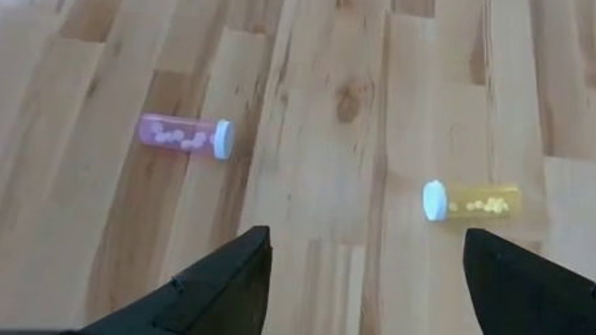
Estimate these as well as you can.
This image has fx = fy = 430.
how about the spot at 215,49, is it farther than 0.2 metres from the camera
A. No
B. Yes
B
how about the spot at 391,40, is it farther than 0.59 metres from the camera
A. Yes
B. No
B
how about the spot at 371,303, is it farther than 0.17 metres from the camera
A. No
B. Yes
B
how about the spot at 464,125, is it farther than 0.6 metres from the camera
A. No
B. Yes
A
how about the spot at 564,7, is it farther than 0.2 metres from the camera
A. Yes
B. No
A
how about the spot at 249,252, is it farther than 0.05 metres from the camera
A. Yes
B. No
A
